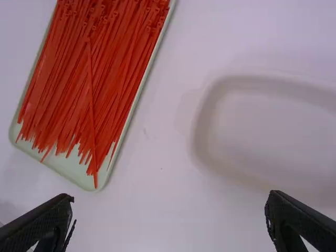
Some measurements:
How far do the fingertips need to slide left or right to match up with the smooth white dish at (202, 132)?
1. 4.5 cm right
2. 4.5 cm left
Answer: 1. 4.5 cm right
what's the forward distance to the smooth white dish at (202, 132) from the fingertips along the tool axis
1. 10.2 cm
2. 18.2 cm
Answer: 2. 18.2 cm
